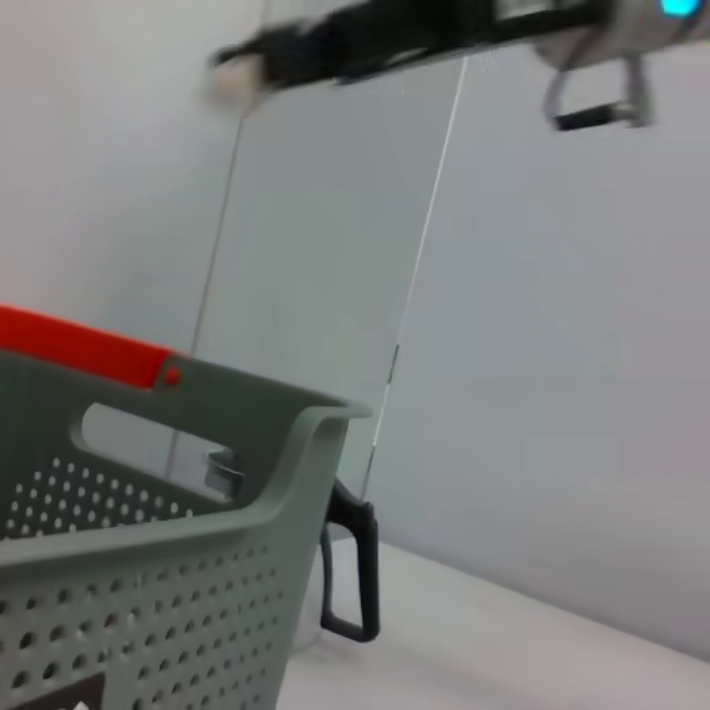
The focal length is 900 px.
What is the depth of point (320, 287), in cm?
80.9
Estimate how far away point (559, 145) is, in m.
0.903
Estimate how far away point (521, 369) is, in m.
0.916
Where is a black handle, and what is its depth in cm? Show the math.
Position in the image: (348, 511)
Endpoints: (348, 490), (350, 639)
Span in the image = sqrt((350 - 348)**2 + (639 - 490)**2) = 149 px
Real span ~ 10.1 cm
Depth = focal length * real span / span in the image = 900 * 10.1 / 149 = 61.0 cm
